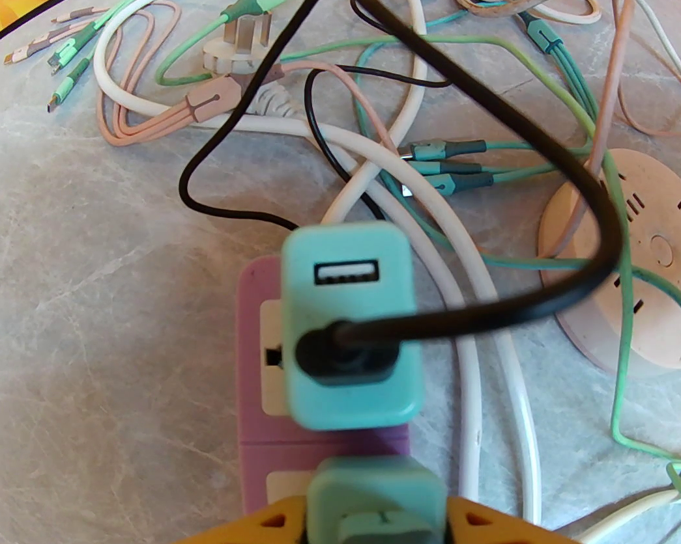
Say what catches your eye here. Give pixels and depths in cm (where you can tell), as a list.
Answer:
- purple socket strip (257, 412): 11.6 cm
- round pink socket hub (663, 270)

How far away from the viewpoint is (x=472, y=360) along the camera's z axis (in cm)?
14.7

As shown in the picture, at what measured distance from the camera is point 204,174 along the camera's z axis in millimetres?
175

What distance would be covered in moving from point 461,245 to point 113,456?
150mm

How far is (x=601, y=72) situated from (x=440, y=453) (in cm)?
24.4

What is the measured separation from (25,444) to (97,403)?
0.045 m

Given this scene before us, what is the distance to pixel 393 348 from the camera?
72mm

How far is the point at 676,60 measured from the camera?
0.232 m

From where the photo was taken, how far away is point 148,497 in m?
0.132

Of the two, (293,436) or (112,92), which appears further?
(112,92)

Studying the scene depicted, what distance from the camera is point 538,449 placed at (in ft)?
0.473

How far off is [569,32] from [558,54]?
4.7 centimetres

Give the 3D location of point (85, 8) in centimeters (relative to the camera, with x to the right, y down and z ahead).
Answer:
(-17.8, -18.3, 21.3)

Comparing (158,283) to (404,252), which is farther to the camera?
(158,283)

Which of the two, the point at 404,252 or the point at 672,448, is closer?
the point at 404,252

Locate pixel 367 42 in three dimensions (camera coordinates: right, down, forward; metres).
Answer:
(0.013, -0.121, 0.206)

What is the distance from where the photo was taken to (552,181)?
18.3cm

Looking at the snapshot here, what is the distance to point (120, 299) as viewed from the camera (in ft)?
0.512
